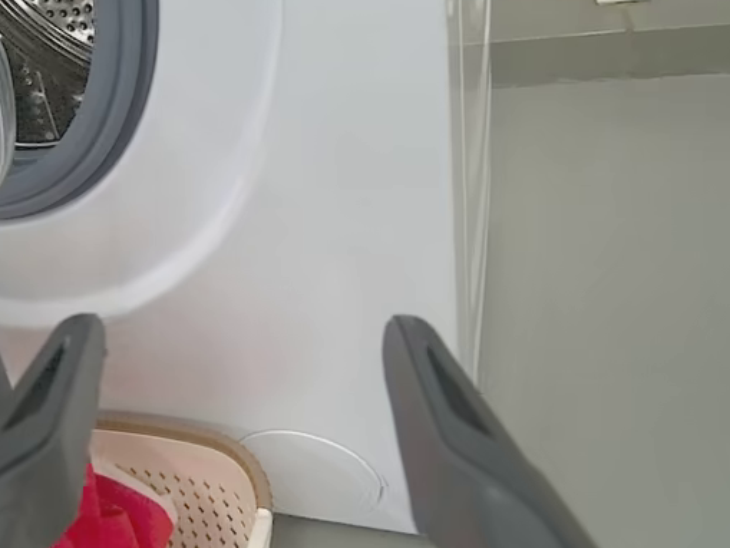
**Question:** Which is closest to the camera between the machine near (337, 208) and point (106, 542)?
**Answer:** The machine near (337, 208)

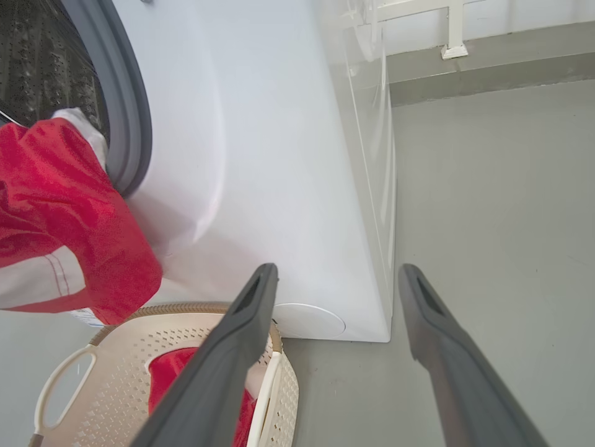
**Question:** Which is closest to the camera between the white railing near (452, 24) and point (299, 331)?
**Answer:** Point (299, 331)

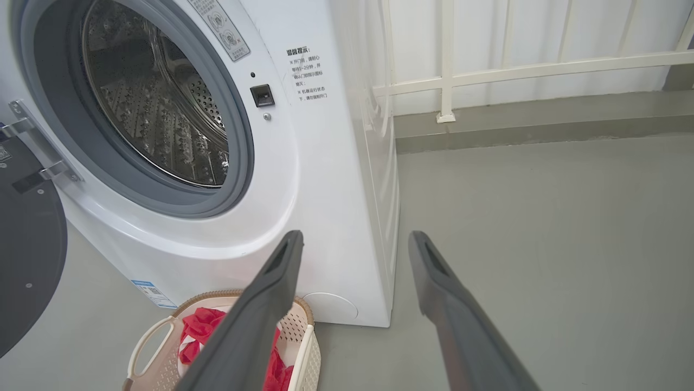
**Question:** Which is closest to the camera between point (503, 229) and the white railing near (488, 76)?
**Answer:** Point (503, 229)

